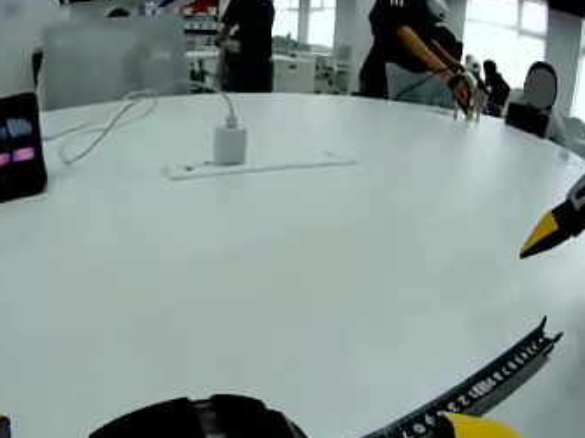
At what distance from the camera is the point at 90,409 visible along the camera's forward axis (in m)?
0.167

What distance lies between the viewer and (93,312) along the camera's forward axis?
0.236 m

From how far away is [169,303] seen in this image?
260mm

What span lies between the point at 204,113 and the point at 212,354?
724mm

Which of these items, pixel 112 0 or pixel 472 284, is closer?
pixel 472 284

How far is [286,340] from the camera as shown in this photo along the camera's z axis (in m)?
0.244

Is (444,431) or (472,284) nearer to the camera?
(444,431)

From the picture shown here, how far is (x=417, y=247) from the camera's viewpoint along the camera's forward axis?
1.255 feet

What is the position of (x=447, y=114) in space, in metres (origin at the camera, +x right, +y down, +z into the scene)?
(0.638, -0.426, 1.378)

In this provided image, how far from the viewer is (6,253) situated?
277 millimetres

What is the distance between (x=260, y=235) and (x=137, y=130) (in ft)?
1.489

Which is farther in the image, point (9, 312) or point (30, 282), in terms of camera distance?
point (30, 282)

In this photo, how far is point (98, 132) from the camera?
653mm

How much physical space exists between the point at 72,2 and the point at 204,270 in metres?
6.791

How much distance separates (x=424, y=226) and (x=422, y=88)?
49.96 inches

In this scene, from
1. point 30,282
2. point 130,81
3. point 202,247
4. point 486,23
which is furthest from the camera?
point 486,23

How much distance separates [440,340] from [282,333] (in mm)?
124

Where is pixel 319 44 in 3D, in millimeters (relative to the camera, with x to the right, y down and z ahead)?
(553, -3016, 5941)

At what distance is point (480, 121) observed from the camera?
4.793 ft

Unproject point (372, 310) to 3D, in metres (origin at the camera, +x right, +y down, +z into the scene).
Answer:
(0.064, 0.071, 0.283)

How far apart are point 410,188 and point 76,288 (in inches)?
18.19

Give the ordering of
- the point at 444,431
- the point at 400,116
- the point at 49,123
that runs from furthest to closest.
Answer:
the point at 400,116 > the point at 49,123 > the point at 444,431

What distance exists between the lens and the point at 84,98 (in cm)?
90.9
